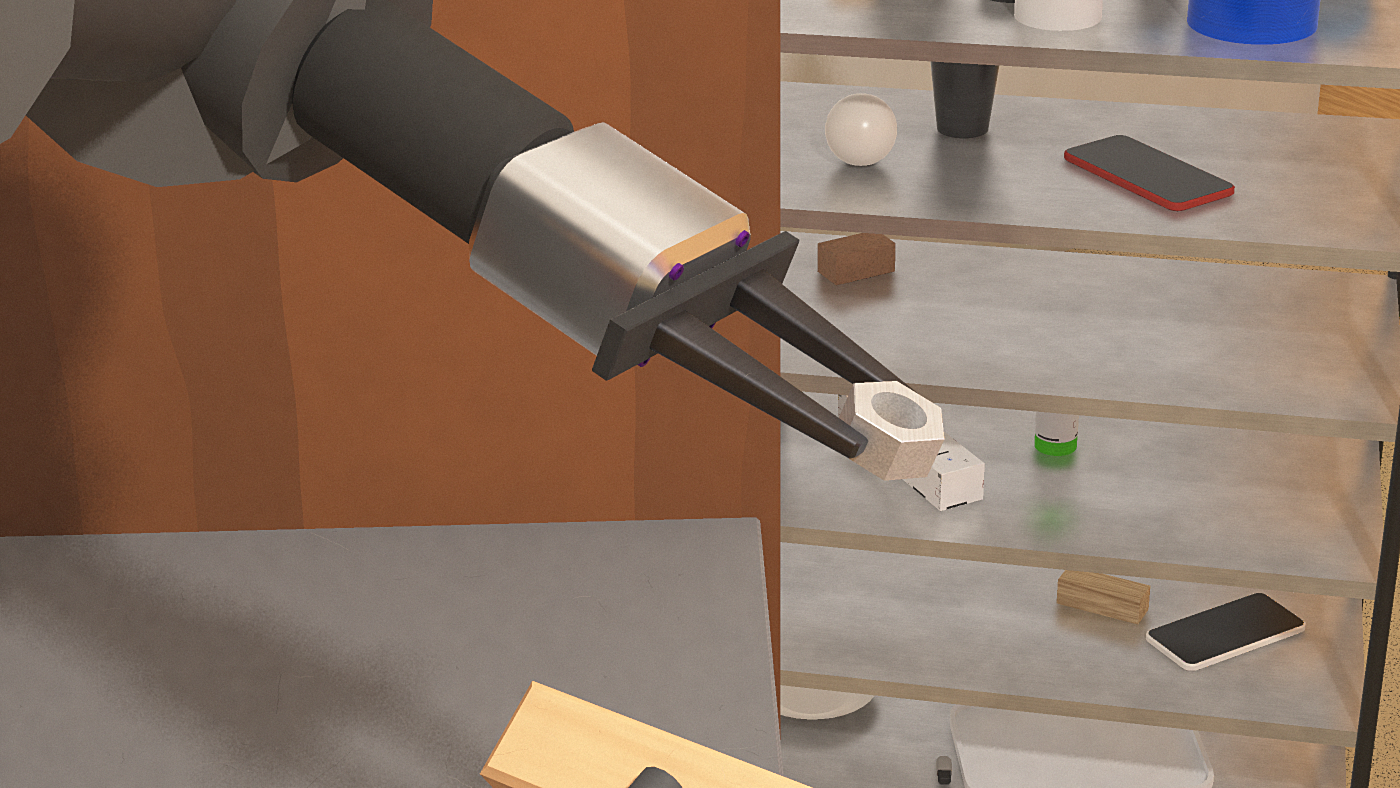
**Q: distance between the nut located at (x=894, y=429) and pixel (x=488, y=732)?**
approx 446 mm

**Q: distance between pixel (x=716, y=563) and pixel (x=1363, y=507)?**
approx 1364 mm

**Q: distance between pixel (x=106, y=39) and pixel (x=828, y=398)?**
approx 1989 mm

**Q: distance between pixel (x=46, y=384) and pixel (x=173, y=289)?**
approx 81 mm

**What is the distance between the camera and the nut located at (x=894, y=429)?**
670 mm from the camera.

